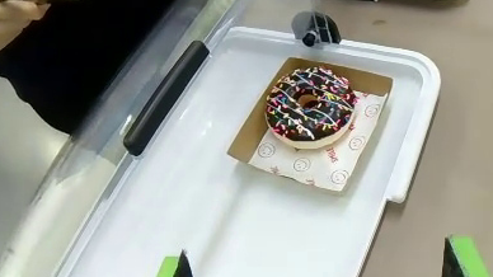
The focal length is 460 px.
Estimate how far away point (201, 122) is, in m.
0.529
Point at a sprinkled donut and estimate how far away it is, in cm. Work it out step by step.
Location: (311, 102)
Endpoints: (266, 108), (353, 108)
Size in pixels = 353 - 266 = 87 px
Actual size ~ 9.1 cm
Depth = focal length * actual size / size in pixels = 460 * 9.1 / 87 = 48.1 cm
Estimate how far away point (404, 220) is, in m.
0.418
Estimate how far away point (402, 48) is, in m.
0.507
